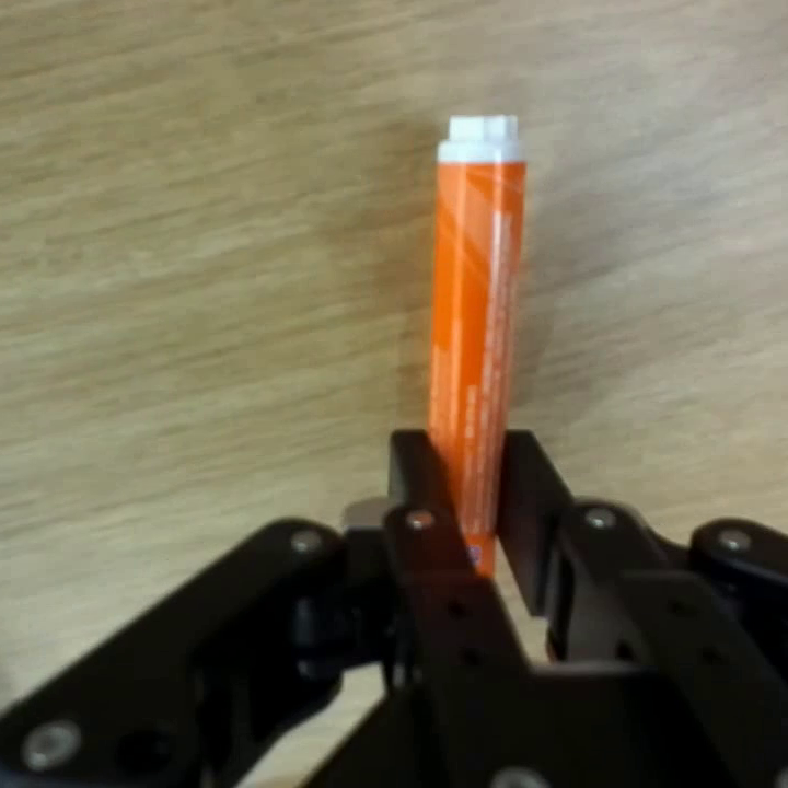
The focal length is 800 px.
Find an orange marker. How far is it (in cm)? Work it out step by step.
Location: (476, 285)
Edges: (431, 343), (511, 346)
Apparent size = √((511 − 431)² + (346 − 343)²) = 80 px
Real size ≈ 1.5 cm
Distance from the camera = focal length × real size / apparent size = 800 × 1.5 / 80 = 15.0 cm
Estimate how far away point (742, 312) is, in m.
0.183
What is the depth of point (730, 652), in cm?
9.0
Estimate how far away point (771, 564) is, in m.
0.114
